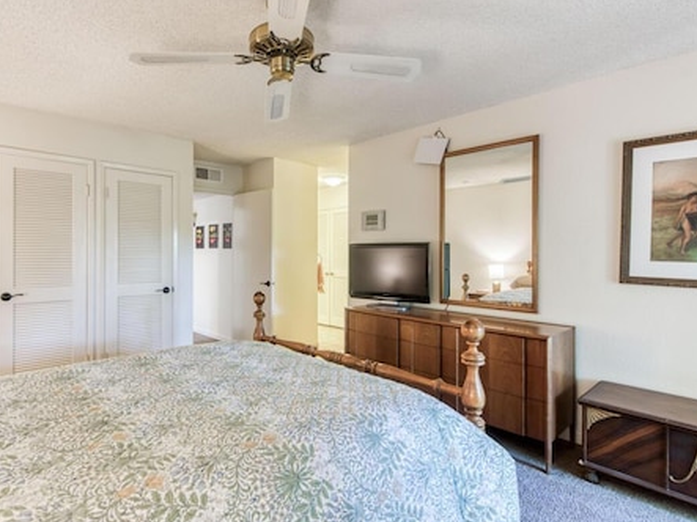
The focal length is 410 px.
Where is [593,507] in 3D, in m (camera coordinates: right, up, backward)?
(1.23, -1.25, -2.24)

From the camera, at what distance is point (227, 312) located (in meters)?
5.52

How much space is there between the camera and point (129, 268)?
3.74m

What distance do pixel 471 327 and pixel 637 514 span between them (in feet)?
4.71

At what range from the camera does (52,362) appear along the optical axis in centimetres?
329

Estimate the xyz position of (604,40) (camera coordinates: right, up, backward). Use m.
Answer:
(1.36, 1.18, -2.31)

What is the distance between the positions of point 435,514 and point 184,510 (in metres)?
0.83

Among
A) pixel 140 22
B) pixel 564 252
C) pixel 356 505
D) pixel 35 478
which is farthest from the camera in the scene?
pixel 564 252

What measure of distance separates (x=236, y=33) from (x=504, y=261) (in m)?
2.41

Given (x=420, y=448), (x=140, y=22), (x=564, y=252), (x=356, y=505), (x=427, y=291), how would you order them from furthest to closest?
1. (x=427, y=291)
2. (x=564, y=252)
3. (x=140, y=22)
4. (x=420, y=448)
5. (x=356, y=505)

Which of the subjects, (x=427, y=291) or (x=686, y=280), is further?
(x=427, y=291)

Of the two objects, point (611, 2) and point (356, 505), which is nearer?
point (356, 505)

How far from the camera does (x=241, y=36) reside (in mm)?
2095

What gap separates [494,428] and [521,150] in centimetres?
200

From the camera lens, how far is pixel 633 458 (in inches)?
91.1

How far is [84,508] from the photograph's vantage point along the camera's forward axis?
89 centimetres

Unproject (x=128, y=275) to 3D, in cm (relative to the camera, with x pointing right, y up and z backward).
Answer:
(-208, -14, -373)

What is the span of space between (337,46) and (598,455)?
266cm

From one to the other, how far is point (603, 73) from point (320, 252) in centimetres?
511

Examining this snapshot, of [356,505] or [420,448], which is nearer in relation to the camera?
[356,505]

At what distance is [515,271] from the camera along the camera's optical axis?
3187 mm

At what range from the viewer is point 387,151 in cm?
400

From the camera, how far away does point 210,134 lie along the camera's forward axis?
3849 millimetres
